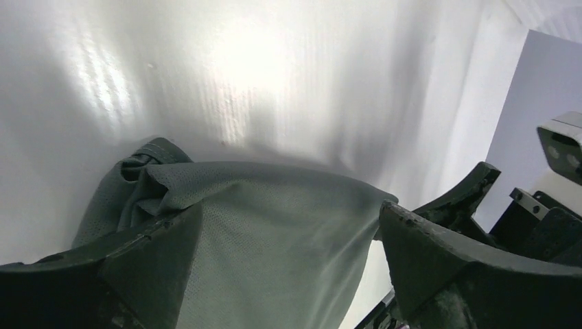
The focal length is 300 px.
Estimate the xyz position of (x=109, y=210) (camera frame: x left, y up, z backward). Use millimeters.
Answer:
(77, -18, -123)

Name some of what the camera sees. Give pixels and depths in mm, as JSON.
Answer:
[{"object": "cloth", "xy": [274, 234], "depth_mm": 190}]

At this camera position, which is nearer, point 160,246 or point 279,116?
point 160,246

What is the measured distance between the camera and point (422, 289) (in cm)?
10.0

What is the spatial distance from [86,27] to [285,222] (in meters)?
0.140

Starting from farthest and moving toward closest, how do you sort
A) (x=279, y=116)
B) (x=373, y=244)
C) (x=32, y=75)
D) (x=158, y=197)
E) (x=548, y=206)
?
(x=373, y=244) → (x=548, y=206) → (x=279, y=116) → (x=158, y=197) → (x=32, y=75)

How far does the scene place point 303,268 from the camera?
22.5 cm

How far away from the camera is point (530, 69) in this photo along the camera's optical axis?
0.531 metres

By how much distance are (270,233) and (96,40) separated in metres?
0.133

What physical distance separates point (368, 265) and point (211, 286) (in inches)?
9.56

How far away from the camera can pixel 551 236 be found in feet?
0.632

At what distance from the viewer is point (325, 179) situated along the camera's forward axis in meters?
0.208

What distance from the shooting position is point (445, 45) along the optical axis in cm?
28.7

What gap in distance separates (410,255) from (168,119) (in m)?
0.118

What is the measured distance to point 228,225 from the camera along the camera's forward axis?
0.531ft

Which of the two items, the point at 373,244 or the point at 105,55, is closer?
the point at 105,55

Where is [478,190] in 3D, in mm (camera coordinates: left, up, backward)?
(-159, -19, -250)

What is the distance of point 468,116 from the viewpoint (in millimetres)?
408
